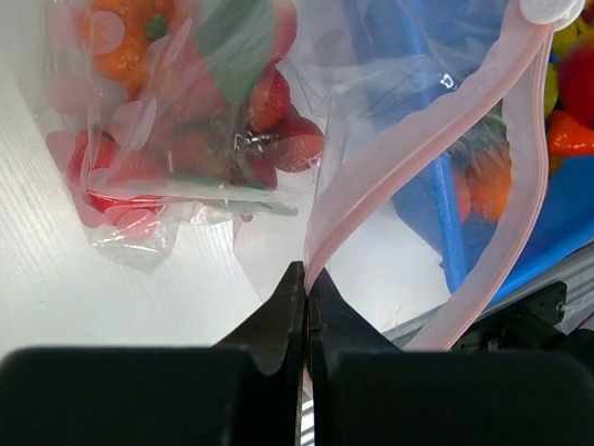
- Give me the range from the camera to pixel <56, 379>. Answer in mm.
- 33 millimeters.
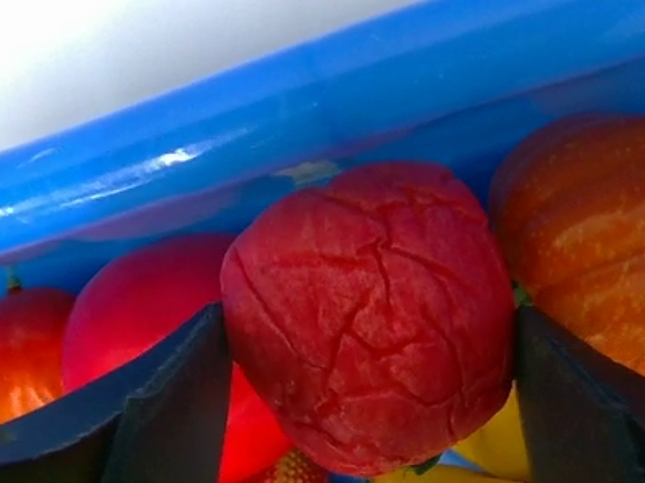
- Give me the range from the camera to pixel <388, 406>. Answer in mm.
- 122 millimeters.
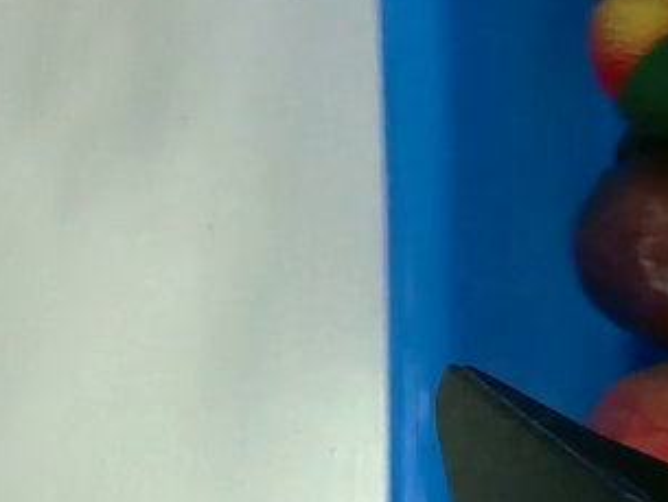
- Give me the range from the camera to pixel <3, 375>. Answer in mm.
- 445 millimeters.
